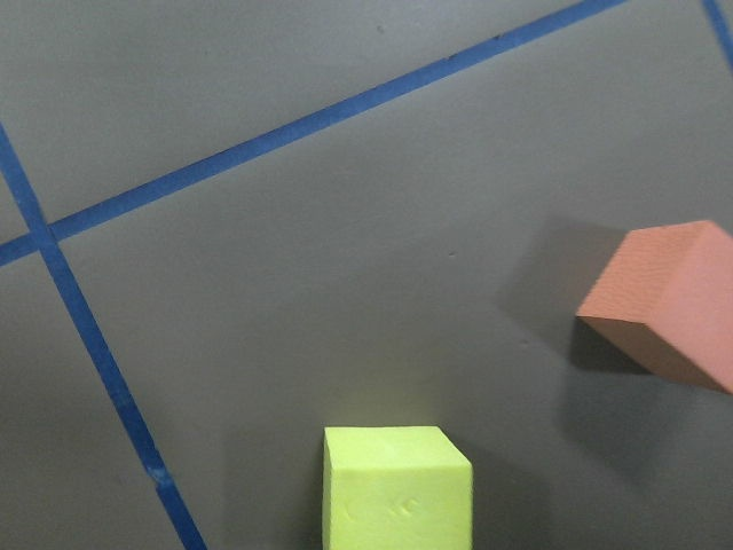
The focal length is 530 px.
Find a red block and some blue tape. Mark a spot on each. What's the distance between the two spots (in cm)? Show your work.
Red block: pixel (660, 300), depth ~ 22.8 cm
Blue tape: pixel (12, 169), depth ~ 24.5 cm
Gap across the image ~ 29.6 cm
Depth gap = 24.5 - 22.8 = 1.7 cm
Total distance = sqrt(gap across the image**2 + depth gap**2) = sqrt(29.6**2 + 1.7**2) = 29.6 cm
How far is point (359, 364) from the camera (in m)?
0.257
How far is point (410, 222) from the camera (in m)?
0.263
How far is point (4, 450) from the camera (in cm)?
24.0
